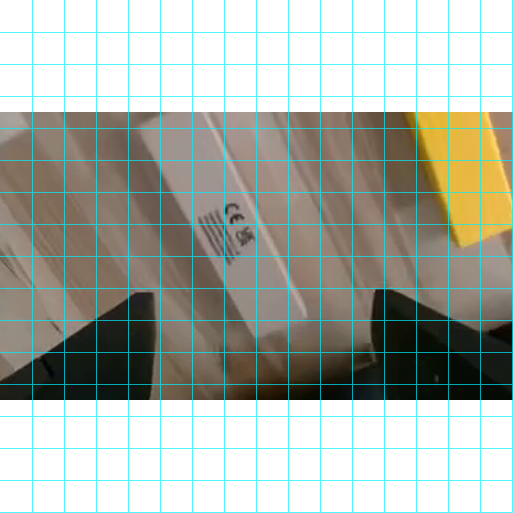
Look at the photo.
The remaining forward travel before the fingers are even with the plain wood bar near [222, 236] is 139 mm.
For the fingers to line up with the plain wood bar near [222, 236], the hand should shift 10 mm to the left.
